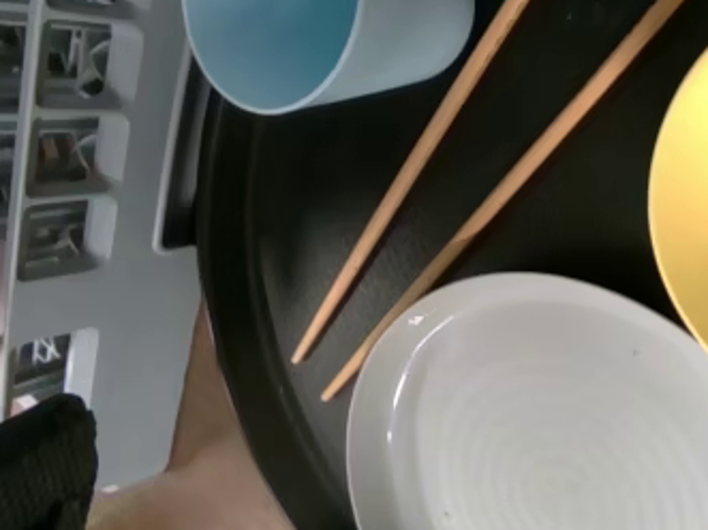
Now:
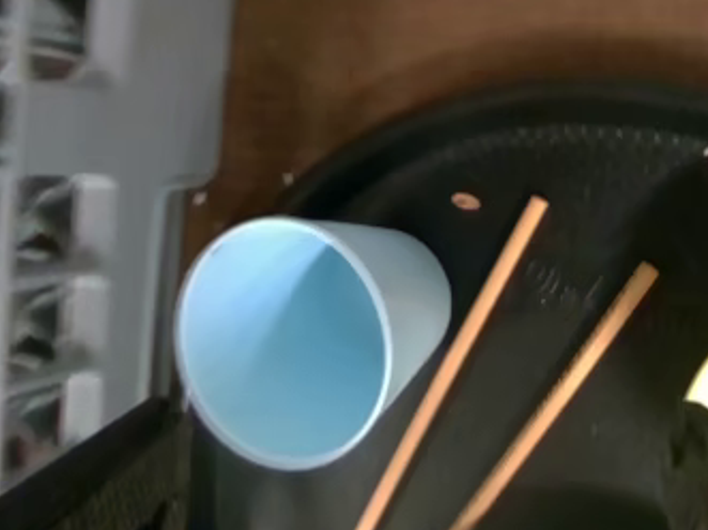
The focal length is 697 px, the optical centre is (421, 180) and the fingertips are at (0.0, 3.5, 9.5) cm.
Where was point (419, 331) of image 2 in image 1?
[433, 39]
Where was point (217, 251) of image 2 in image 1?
out of view
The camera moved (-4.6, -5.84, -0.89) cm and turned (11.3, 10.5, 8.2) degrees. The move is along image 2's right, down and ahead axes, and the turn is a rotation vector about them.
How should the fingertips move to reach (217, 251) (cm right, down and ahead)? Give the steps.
In image 1: out of view, so can't triangulate
Depth ~ 22.0 cm
Right of the camera = (x - centre x) * depth / focal length = (217 - 421) * 22.0 / 697 = -6.4 cm
Down from the camera = (y - centre y) * depth / focal length = (251 - 180) * 22.0 / 697 = 2.2 cm
From the fingertips = (right, down, depth) - fingertips = (-6.4, 2.2, 22.0) - (0.0, 3.5, 9.5) = (-6.4, -1.3, 12.5) cm
Between the fingers? no
